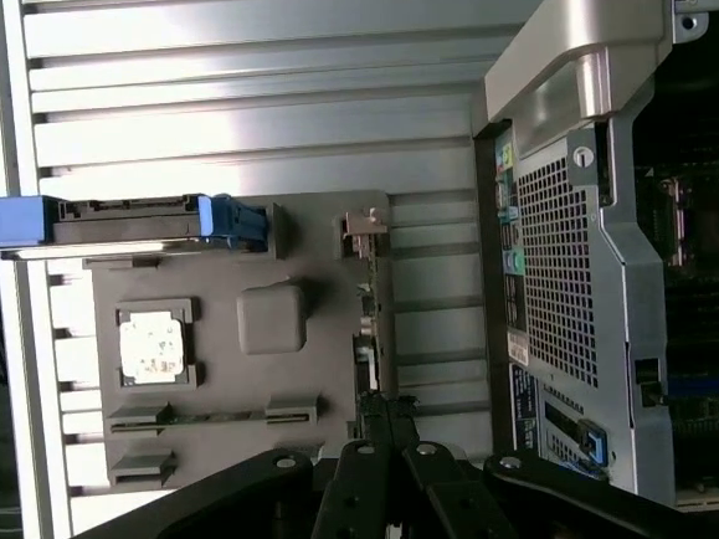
Depth of the tray located at (316, 374) from the viewer? Give it in cm.
Answer:
35.8 cm
How far away does the gpu located at (365, 324) sit from the point where this was shot? Give it in cm.
Answer:
29.1 cm
Tell me the distance from the camera to pixel (178, 318). Give it in cm.
Answer:
34.3 cm
Give me the depth of pixel (405, 34). Give it in cm.
Answer:
35.6 cm
